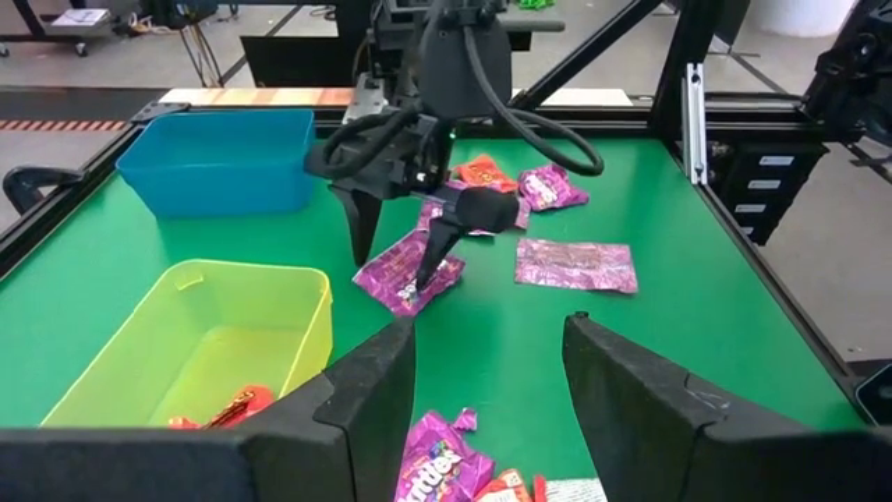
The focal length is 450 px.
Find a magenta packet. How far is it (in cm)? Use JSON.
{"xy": [555, 264], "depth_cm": 43.4}
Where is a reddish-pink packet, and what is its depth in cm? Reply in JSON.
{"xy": [385, 276], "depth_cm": 41.6}
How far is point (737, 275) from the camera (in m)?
0.424
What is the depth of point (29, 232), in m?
0.453
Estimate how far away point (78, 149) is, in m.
2.254
